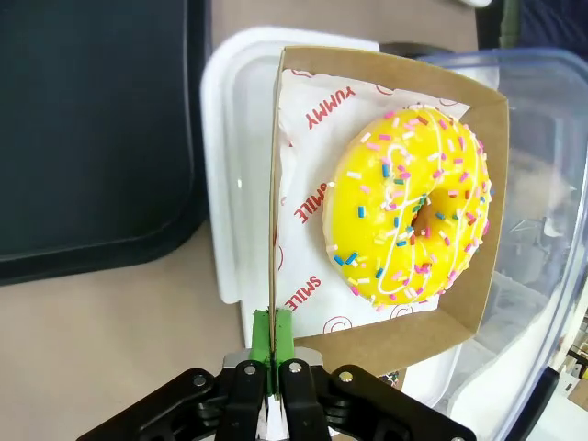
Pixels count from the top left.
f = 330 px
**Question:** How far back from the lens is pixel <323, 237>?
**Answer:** 153 millimetres

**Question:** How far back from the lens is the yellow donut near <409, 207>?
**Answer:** 127 millimetres

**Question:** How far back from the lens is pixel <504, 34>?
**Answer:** 313 millimetres

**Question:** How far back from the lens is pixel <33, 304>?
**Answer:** 185 millimetres

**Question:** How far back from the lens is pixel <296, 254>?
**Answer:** 150 millimetres

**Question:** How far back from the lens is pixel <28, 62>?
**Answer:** 142 millimetres

